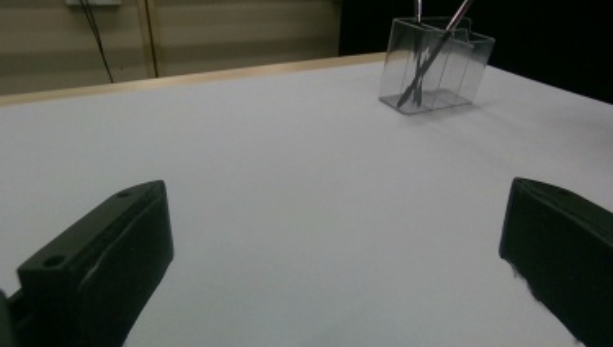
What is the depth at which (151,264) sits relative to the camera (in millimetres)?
82

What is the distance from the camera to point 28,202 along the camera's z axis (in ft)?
0.81

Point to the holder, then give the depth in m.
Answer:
[435, 64], 0.409 m

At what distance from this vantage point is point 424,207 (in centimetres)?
28.5

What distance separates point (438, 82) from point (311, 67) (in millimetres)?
262

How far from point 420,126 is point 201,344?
0.33 m

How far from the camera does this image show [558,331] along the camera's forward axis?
0.662ft

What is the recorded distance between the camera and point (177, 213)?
25.2 cm

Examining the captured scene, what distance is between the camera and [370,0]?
1328 mm

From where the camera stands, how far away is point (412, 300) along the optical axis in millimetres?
210

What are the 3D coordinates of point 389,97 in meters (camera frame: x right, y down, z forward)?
(0.105, -0.096, 0.450)

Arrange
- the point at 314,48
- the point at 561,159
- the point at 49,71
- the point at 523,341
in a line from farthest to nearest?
the point at 314,48
the point at 49,71
the point at 561,159
the point at 523,341

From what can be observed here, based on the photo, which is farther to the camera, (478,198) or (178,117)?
(178,117)

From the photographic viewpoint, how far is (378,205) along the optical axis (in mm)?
282

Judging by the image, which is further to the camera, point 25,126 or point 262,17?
point 262,17

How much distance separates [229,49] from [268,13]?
9.78 inches

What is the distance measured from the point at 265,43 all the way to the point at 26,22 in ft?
3.02

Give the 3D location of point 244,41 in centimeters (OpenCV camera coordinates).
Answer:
(-28.9, -61.2, 163.7)
